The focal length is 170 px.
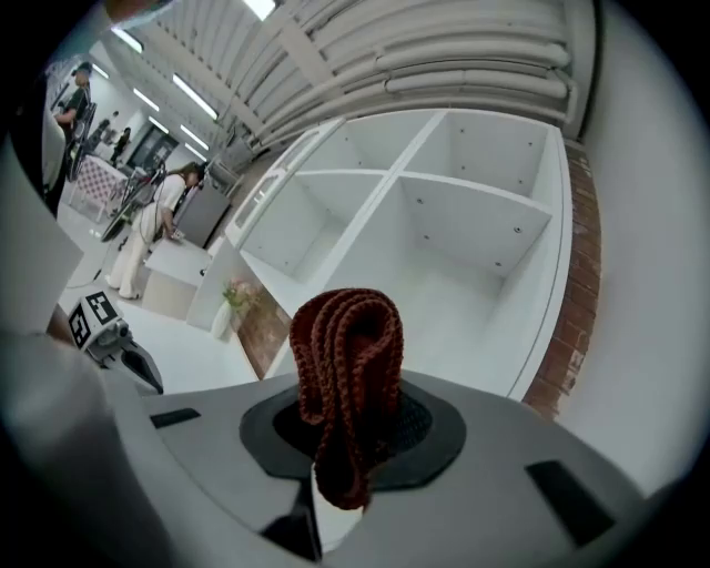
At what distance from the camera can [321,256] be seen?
2.121 feet

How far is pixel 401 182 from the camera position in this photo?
290 mm

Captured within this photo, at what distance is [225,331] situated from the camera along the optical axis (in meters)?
0.756

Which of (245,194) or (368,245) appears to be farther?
(245,194)

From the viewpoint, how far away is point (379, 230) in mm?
307

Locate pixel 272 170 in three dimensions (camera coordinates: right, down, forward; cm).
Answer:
(-38.3, -51.1, 63.3)

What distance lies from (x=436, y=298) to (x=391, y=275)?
13.0 centimetres

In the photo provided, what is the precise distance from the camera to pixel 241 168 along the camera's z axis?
130.14 inches

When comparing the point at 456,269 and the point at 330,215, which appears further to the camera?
the point at 330,215

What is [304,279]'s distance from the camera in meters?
0.646

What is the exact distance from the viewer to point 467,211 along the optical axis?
0.830 feet

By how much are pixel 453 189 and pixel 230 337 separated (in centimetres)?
107.0

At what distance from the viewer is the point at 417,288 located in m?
0.426

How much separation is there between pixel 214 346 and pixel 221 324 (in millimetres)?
118

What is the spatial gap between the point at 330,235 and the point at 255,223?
0.285 meters

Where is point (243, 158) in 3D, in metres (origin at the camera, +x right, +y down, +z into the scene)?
(-2.639, -2.909, 2.941)

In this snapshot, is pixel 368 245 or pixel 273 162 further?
pixel 273 162
